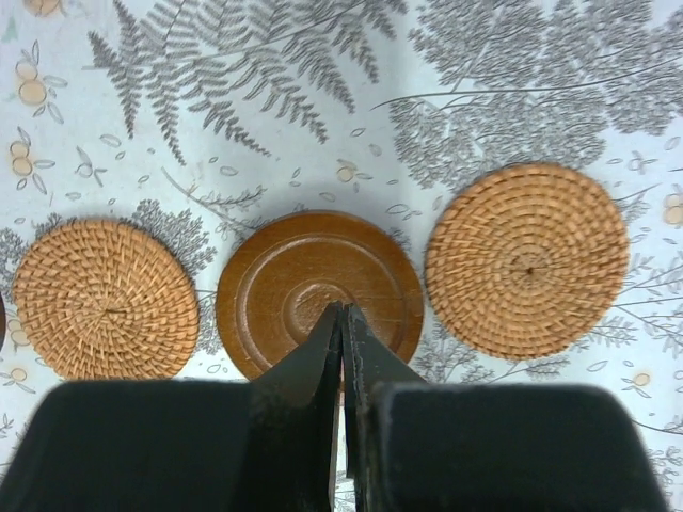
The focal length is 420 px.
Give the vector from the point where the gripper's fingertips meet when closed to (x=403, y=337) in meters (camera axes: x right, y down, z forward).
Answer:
(0.032, 0.022, 0.073)

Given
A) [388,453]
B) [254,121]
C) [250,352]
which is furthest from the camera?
[250,352]

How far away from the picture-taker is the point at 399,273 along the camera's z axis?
21.4 cm

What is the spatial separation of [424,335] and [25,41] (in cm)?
24.5

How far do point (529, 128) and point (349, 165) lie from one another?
9.2 cm

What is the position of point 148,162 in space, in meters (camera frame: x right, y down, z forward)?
(-0.099, -0.049, 0.208)

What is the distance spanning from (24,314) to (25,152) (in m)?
0.09

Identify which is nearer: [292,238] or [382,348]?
[382,348]

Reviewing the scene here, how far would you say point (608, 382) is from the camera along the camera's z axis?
243mm

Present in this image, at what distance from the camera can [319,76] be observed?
19.9cm

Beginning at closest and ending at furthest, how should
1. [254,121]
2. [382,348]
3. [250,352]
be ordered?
[382,348]
[254,121]
[250,352]

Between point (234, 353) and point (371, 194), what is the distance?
0.367 feet

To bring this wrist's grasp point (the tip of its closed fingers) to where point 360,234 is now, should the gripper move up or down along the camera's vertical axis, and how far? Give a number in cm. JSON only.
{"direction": "up", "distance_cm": 3.2}

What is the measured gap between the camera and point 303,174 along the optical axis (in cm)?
21.1

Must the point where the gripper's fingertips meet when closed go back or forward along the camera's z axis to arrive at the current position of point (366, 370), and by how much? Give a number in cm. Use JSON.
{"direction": "back", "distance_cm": 6.4}

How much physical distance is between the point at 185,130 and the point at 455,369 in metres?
0.19

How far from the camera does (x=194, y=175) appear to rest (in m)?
0.21

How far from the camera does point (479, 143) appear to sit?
20.8cm

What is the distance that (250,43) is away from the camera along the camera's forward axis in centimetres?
19.5

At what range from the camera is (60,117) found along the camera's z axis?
0.20 m

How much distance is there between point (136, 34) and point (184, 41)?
0.02 m

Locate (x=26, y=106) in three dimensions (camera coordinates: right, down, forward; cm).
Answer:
(-15.5, -7.5, 20.1)

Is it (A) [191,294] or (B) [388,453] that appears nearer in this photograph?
(B) [388,453]

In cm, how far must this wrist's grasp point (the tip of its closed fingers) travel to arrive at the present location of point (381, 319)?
7.5

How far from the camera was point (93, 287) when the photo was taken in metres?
0.22

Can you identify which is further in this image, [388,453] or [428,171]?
[428,171]

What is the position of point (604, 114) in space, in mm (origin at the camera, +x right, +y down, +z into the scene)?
(129, -73, 205)
